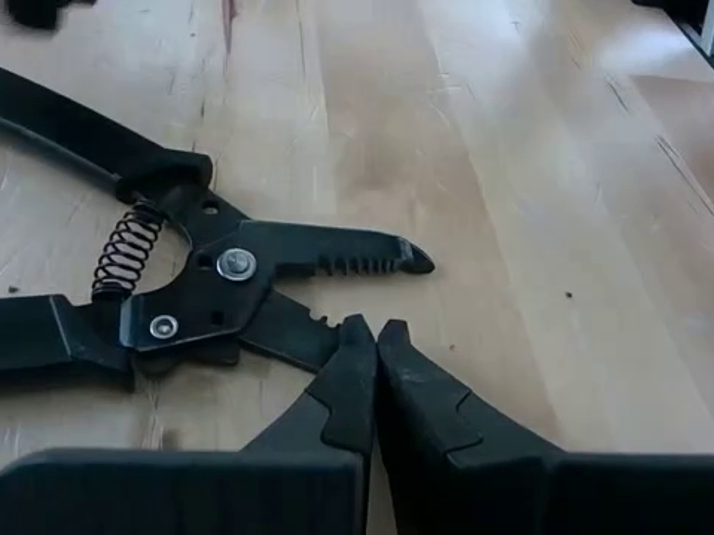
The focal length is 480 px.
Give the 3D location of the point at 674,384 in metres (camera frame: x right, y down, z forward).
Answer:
(0.089, 0.033, 0.138)

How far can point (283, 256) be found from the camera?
4.89 inches

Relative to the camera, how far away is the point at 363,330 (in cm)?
10.8

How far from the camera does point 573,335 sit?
0.459 feet

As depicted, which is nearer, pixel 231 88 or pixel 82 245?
pixel 82 245

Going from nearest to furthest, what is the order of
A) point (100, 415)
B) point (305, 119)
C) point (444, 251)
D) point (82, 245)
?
point (100, 415), point (82, 245), point (444, 251), point (305, 119)

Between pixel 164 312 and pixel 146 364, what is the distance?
12mm

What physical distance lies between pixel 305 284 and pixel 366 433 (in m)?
0.071

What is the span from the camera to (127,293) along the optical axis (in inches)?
4.48

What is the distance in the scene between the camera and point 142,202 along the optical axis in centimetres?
12.8

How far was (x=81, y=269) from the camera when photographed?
12.0 cm

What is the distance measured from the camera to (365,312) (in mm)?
129

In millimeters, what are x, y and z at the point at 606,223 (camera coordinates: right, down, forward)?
(86, -15, 170)

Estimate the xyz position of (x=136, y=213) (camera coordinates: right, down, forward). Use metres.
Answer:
(-0.060, -0.015, 0.128)

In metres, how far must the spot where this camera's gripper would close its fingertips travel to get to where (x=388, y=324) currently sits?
0.009

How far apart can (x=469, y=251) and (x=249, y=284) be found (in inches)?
2.72

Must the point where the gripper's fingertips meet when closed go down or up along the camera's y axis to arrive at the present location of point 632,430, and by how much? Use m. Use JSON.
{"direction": "down", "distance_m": 0.022}

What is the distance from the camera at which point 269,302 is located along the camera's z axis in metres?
0.119

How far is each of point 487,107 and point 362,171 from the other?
67 mm

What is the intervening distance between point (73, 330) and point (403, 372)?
7.2cm

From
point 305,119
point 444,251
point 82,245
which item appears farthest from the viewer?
point 305,119

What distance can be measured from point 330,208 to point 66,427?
90mm

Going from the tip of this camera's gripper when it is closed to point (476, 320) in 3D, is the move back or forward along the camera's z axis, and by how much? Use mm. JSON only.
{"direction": "forward", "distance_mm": 25}

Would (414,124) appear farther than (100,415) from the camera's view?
Yes

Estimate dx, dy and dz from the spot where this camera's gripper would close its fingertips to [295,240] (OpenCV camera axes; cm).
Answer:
(-2.1, -2.7, 1.8)

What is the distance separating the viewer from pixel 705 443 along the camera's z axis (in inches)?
5.07

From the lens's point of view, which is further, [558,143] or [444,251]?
[558,143]
